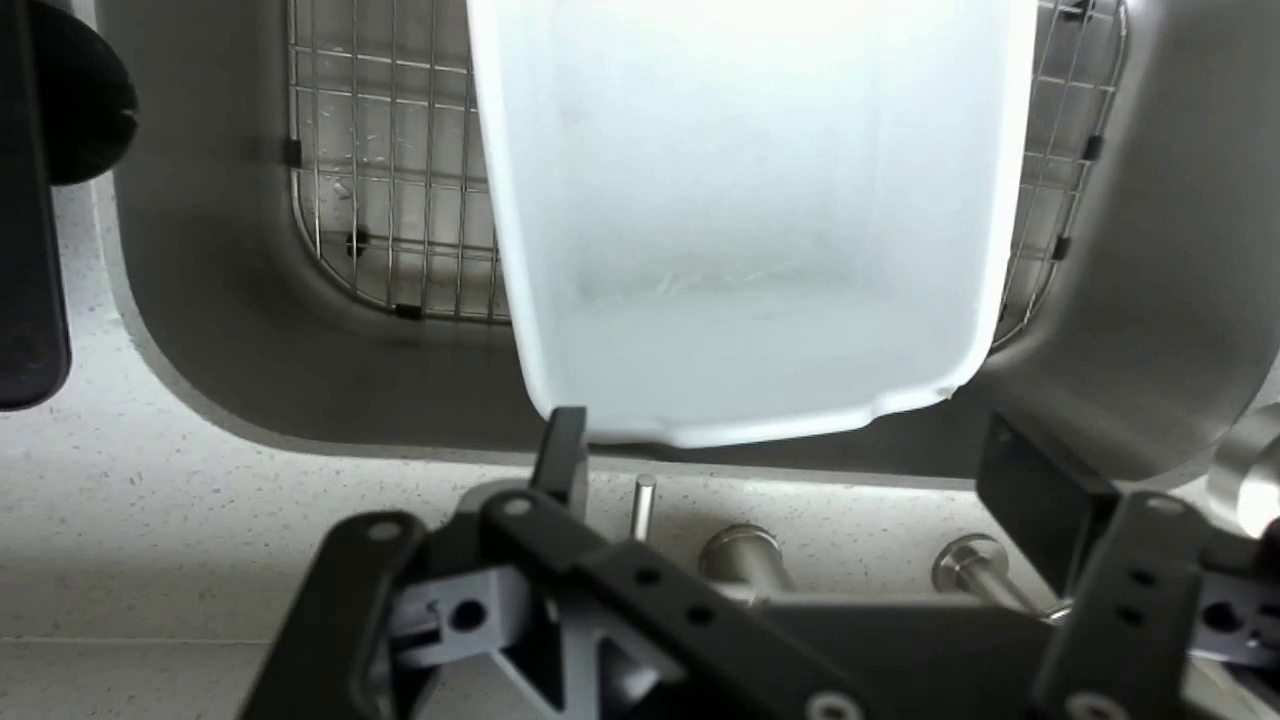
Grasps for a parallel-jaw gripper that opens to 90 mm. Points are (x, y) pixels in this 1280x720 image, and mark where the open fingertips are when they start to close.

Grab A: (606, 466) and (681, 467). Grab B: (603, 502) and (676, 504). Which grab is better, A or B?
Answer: B

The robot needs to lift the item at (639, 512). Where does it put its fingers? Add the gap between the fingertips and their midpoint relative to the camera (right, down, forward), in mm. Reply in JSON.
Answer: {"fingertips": [[615, 491], [667, 498]], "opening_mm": 32, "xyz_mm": [-2, 79, 436]}

